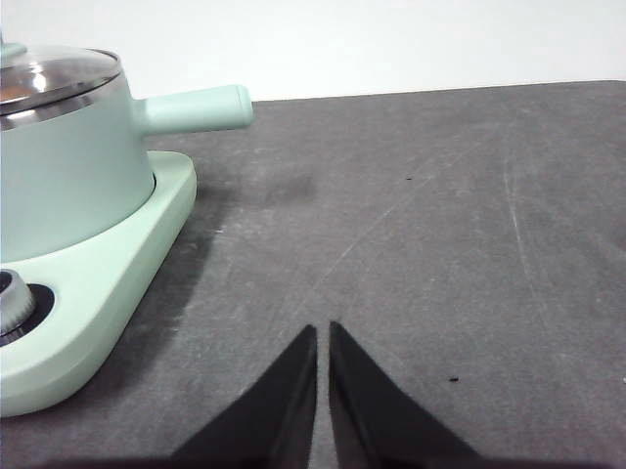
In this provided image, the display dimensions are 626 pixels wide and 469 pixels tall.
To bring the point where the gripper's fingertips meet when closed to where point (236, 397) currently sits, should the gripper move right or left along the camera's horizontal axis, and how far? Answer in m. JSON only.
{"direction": "left", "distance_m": 0.048}

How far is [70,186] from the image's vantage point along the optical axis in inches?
10.58

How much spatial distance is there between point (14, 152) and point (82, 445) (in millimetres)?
161

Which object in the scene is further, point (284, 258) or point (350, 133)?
point (350, 133)

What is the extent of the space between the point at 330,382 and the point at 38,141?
8.96 inches

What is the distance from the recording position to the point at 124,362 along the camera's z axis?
27.2cm

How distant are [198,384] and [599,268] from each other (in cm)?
28.3

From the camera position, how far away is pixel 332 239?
368 millimetres

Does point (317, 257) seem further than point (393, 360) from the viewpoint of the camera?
Yes

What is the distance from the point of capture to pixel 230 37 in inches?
26.03

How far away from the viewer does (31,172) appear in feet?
0.825

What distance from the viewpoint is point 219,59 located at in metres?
0.678

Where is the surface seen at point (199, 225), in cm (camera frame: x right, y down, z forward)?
(-11.0, -0.7, 40.0)

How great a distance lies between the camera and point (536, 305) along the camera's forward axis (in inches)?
11.39

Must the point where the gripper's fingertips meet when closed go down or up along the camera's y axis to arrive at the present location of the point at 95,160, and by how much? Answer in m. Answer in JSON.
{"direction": "up", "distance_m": 0.075}

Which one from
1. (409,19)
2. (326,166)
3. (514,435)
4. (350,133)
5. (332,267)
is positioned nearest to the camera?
(514,435)

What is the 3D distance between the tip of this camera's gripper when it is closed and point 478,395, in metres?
0.153

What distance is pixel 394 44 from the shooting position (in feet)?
2.153

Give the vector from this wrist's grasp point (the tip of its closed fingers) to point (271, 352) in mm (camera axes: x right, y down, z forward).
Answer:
(-31, 44, 148)

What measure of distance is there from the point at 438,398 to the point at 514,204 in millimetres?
222

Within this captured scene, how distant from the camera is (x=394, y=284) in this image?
31.5 cm

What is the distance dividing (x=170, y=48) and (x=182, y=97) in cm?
41.8

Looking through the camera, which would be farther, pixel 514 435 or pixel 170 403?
pixel 170 403

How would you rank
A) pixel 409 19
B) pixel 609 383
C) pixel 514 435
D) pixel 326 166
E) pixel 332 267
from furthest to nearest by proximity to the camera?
pixel 409 19, pixel 326 166, pixel 332 267, pixel 609 383, pixel 514 435

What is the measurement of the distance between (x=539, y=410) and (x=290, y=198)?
27.8cm

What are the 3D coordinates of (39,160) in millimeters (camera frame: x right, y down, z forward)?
(-160, -41, 251)

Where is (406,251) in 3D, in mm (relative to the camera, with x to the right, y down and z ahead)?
(67, 15, 347)
